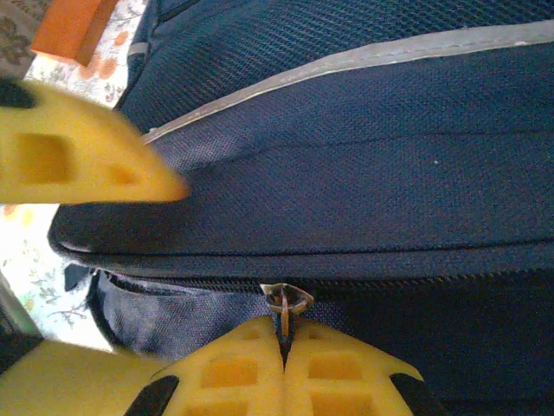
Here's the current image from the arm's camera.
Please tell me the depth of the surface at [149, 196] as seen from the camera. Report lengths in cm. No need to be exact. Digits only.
8

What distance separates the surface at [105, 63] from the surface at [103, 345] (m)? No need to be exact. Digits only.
0.32

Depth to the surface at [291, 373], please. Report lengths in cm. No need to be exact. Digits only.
6

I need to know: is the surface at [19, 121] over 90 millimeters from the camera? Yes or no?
no

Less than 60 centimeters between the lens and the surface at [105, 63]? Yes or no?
yes

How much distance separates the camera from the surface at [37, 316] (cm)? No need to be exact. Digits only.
35

